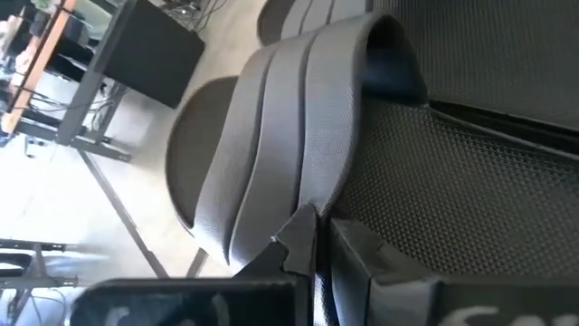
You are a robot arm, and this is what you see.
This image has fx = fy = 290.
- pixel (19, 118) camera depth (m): 2.12
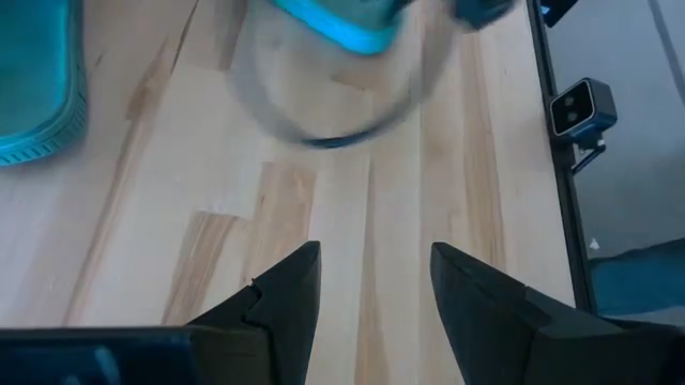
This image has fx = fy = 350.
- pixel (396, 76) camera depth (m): 0.35
